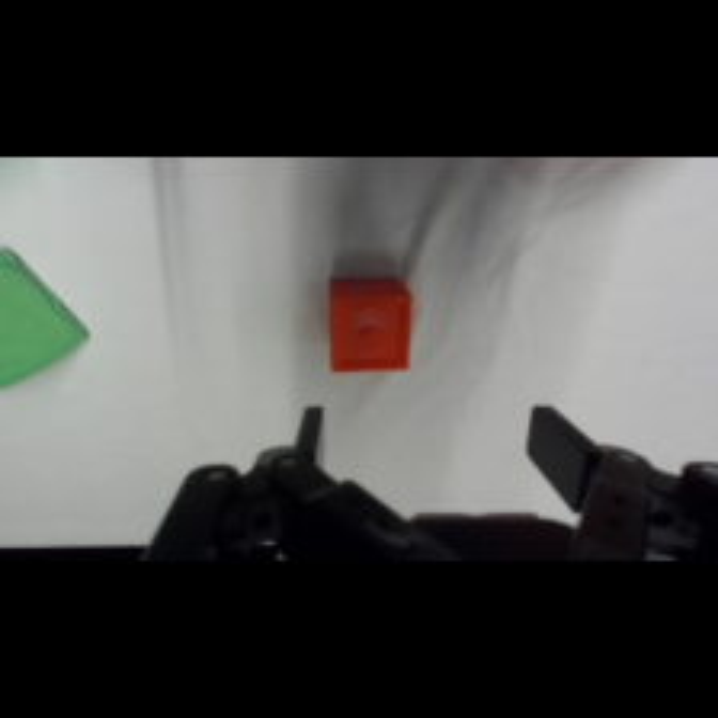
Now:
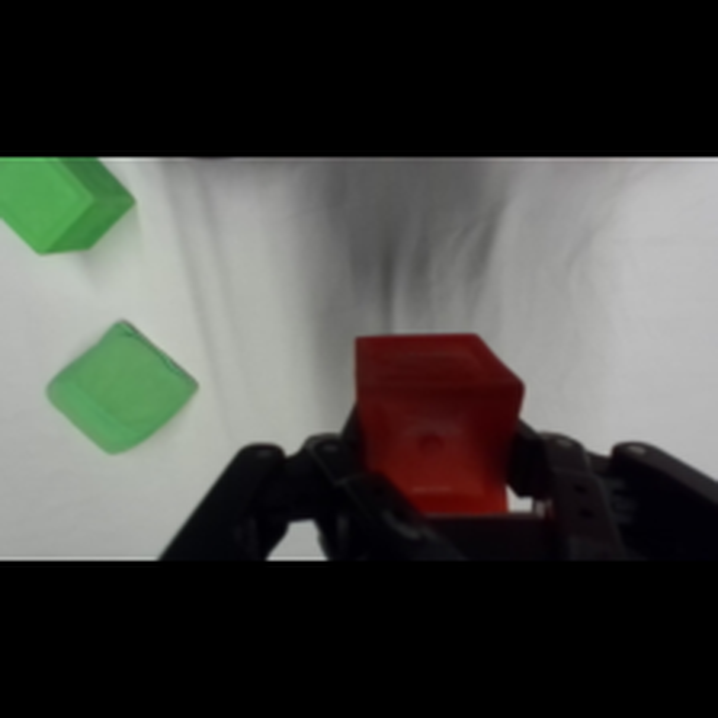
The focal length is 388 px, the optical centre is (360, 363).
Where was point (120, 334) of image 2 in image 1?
[3, 264]
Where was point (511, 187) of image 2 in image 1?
[445, 190]
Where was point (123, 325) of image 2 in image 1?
[7, 254]
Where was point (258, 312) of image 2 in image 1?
[164, 268]
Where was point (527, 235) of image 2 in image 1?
[454, 242]
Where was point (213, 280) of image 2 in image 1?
[117, 223]
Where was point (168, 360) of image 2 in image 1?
[56, 302]
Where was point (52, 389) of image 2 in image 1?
out of view
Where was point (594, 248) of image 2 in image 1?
[516, 268]
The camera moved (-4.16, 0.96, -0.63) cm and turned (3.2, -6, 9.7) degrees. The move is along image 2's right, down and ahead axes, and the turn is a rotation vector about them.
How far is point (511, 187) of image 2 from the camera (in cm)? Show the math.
Match in image 1: (445, 190)
Lens distortion: small
With the camera's turn undone = (445, 190) rotated by (-3.2, 6, -9.7) degrees = (457, 196)
Parallax in x = 457 - 511 = -54 px
Pixels from centre = 457 - 360 = 97 px
Depth = (focal length * move right - pixels from centre * move ahead) / parallax = (388 * (-4.16) - 97 * (-0.63)) / (-54) = (-1614.08 - (-61.11)) / (-54) = -1552.97 / (-54) = 28.8 cm
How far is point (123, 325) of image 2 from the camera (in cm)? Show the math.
Match in image 1: (7, 254)
Lens distortion: small
With the camera's turn undone = (7, 254) rotated by (-3.2, 6, -9.7) degrees = (68, 337)
Parallax in x = 68 - 123 = -55 px
Pixels from centre = 68 - 360 = -292 px
Depth = (focal length * move right - pixels from centre * move ahead) / parallax = (388 * (-4.16) - (-292) * (-0.63)) / (-55) = (-1614.08 - 183.96) / (-55) = -1798.04 / (-55) = 32.7 cm
